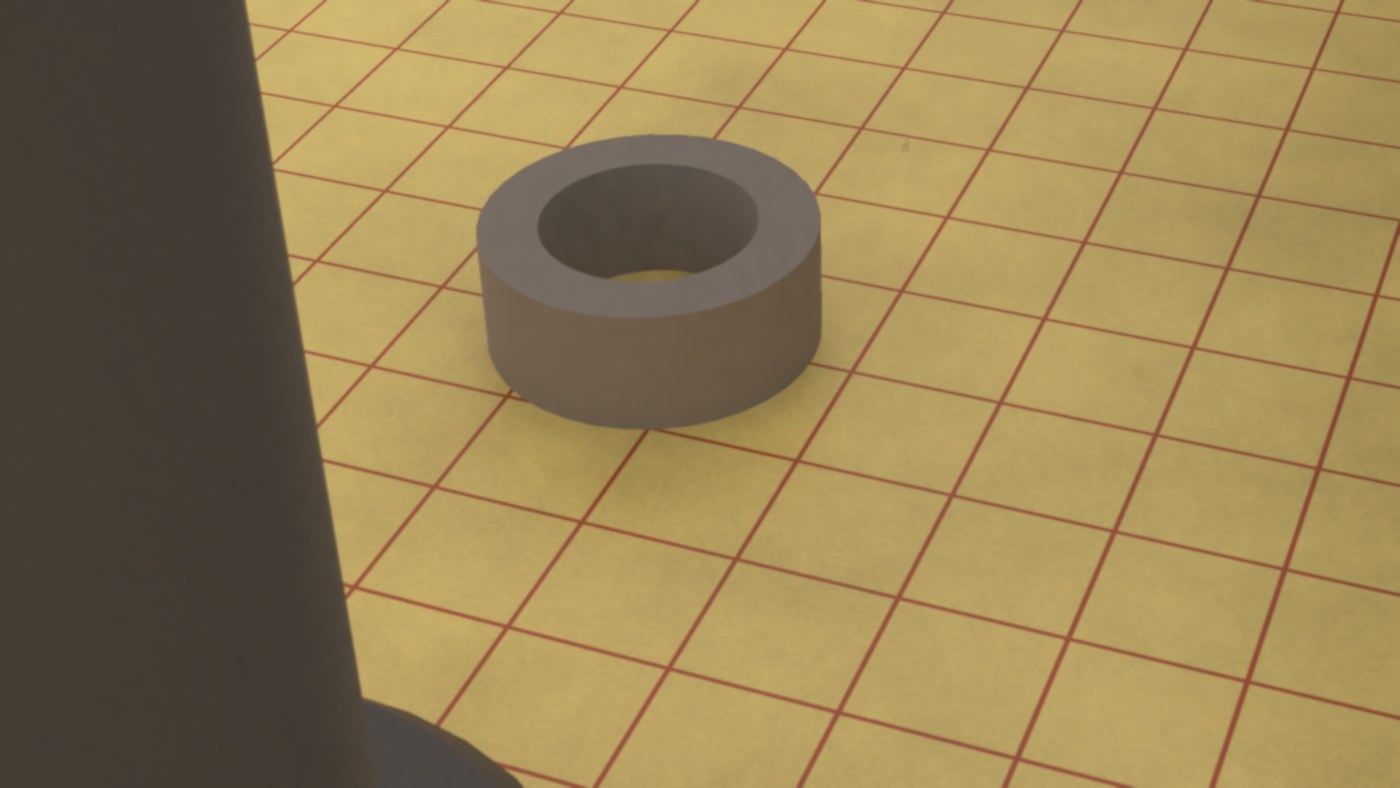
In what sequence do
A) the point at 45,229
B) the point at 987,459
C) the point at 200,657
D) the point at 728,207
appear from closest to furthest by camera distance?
the point at 45,229 → the point at 200,657 → the point at 987,459 → the point at 728,207

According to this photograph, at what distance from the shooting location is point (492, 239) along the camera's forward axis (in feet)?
1.109

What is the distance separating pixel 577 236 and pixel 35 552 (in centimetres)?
20.7

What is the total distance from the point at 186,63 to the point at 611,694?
155 millimetres

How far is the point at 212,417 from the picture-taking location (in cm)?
15.9

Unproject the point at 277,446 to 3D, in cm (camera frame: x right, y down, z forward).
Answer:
(-3.0, 0.4, 16.8)

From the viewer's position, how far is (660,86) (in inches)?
16.22

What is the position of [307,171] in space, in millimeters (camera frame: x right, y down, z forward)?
(-65, -37, 393)

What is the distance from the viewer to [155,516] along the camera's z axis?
157 millimetres

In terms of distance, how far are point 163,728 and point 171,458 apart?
0.021 meters

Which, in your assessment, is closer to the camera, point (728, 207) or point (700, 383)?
point (700, 383)

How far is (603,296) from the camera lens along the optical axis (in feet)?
1.066

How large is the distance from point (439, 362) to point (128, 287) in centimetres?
19.9

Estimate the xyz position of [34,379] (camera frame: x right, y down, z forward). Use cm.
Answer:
(-4.1, -0.1, 14.6)

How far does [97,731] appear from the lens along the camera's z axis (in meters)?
0.163

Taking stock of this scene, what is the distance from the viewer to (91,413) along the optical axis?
15.0 centimetres

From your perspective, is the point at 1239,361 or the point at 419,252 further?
the point at 419,252

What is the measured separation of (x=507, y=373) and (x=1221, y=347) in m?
0.103

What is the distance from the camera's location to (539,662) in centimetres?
29.4

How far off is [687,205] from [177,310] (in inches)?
8.18

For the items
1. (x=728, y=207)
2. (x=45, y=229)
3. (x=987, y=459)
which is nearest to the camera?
(x=45, y=229)

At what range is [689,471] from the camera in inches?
12.74
